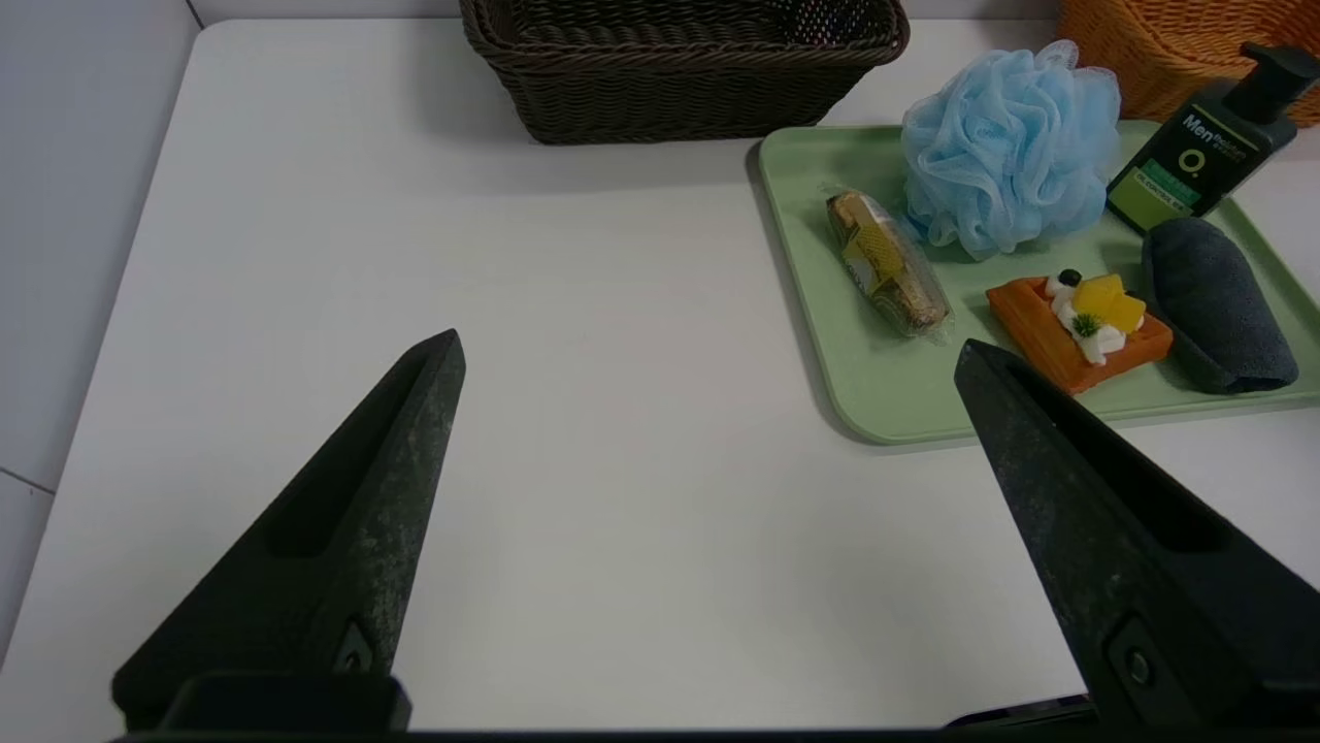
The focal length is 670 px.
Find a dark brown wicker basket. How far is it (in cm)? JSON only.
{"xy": [670, 93], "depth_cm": 45.6}
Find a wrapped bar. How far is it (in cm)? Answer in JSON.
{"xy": [888, 262], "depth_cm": 42.8}
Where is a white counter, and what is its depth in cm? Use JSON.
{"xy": [660, 556], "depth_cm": 35.4}
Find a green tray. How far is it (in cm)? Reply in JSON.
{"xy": [908, 417], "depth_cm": 40.8}
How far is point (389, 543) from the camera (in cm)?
8.8
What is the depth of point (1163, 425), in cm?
42.3
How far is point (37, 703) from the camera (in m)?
0.295
